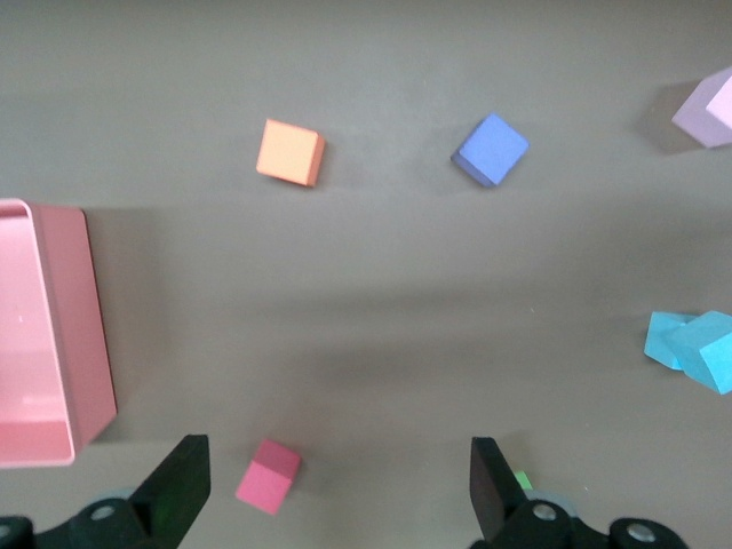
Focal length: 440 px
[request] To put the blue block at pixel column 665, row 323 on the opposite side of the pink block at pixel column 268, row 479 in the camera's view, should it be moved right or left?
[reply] Left
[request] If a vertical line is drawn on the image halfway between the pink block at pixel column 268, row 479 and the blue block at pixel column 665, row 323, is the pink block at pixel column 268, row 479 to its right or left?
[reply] Left
